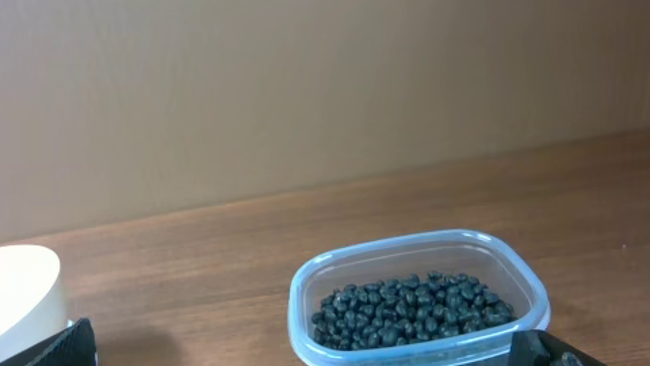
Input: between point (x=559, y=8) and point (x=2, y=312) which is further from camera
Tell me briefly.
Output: Probably point (x=559, y=8).
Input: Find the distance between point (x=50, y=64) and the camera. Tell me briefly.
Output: That's 546 millimetres.
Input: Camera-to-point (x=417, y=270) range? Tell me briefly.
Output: Depth: 344 millimetres.
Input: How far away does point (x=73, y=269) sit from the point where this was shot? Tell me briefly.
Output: Around 526 millimetres.
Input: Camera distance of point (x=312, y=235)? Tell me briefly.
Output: Maybe 514 millimetres.
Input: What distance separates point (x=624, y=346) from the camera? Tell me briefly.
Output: Roughly 311 millimetres.
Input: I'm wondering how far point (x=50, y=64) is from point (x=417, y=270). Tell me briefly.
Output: 517 millimetres
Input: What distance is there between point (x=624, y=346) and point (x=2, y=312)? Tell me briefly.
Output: Roughly 497 millimetres in a straight line.
